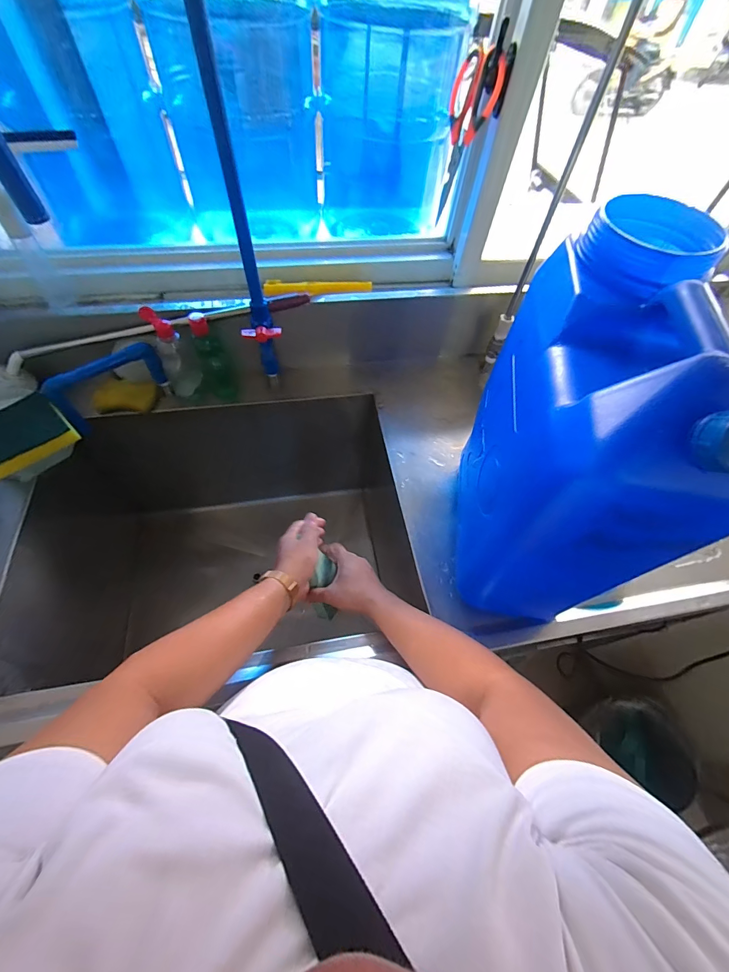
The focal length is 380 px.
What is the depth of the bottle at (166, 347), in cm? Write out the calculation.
Opposite edges: (147, 306), (187, 399)
True span ~ 18.2 cm
Apparent span = sqrt((187 - 147)**2 + (399 - 306)**2) = 101 px
Distance = focal length * true span / apparent span = 380 * 18.2 / 101 = 68.5 cm
